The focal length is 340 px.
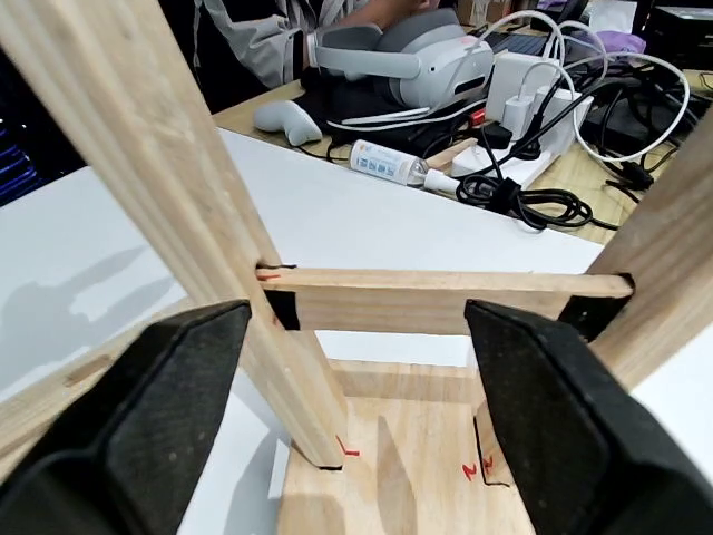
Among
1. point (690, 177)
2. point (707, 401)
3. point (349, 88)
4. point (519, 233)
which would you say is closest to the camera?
point (690, 177)

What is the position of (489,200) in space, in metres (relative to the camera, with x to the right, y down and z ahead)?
(0.148, -0.097, 0.375)

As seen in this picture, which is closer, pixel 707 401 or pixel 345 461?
pixel 345 461

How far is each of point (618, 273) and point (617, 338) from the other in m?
0.022

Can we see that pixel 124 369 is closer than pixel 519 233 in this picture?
Yes

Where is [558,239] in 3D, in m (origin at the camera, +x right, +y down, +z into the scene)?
(0.203, -0.048, 0.339)

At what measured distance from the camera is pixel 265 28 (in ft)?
2.424

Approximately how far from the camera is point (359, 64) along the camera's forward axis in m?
0.481

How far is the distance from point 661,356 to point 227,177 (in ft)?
0.489

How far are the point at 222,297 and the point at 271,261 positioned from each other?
0.086ft

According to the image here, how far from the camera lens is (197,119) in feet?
0.308

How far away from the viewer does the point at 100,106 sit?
0.070 meters

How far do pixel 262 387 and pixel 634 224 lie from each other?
14.6 centimetres

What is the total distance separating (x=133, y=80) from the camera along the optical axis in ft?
0.242

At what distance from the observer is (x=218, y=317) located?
0.274 ft

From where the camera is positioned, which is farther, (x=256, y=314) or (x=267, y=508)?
(x=267, y=508)

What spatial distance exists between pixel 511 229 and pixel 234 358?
33.5 centimetres

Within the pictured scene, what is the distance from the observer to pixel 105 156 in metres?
0.077

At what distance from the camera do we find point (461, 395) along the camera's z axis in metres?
0.207

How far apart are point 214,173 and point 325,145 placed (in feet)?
1.467

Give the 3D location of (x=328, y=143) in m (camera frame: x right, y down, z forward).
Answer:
(-0.042, -0.219, 0.514)

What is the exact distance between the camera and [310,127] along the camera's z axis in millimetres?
485

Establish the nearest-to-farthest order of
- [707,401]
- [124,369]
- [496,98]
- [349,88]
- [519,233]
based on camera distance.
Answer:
[124,369]
[707,401]
[519,233]
[496,98]
[349,88]
